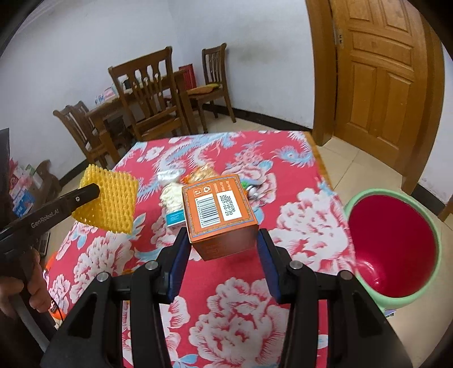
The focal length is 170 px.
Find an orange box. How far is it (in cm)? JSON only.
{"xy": [220, 220], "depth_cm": 10.5}
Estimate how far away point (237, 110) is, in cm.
186.6
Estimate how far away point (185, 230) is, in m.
0.111
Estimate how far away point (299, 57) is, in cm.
94.1
